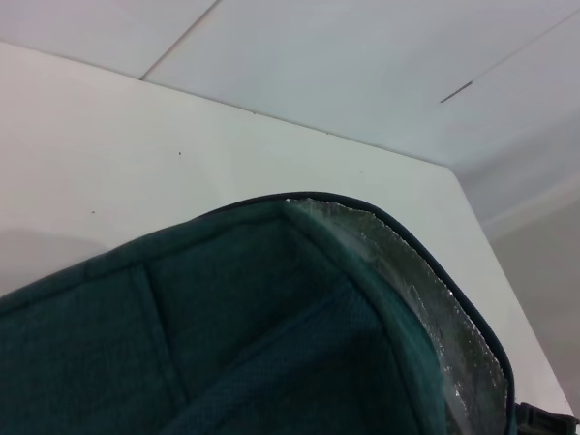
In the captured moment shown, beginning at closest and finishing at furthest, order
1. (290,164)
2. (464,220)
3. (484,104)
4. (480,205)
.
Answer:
(290,164) < (484,104) < (464,220) < (480,205)

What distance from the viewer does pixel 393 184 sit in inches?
30.44

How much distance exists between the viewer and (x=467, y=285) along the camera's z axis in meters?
0.801

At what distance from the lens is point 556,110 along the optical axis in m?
0.866

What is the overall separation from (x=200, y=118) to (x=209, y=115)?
1.5 centimetres

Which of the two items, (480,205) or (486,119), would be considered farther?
(480,205)

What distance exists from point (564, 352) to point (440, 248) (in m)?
0.789

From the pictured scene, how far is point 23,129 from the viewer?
0.380 metres

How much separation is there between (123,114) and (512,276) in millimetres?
1230

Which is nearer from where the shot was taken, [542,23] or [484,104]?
[542,23]

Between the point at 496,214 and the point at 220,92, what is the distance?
3.060ft

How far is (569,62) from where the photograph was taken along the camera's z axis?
72.7 cm

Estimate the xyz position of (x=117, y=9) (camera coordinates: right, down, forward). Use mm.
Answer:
(-120, -145, 412)

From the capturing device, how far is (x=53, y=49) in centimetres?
42.6

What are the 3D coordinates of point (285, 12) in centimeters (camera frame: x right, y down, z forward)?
(-0.4, -16.3, 47.2)

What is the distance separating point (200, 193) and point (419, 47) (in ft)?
0.884

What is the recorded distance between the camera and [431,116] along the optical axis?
2.456ft

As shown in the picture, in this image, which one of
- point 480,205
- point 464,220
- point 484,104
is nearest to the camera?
point 484,104

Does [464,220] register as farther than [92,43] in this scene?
Yes

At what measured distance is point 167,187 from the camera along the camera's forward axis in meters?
0.454

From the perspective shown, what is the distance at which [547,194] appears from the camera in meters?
1.270

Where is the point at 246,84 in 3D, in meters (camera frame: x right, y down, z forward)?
(-0.040, -0.123, 0.547)

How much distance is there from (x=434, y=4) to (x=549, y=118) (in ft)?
1.445
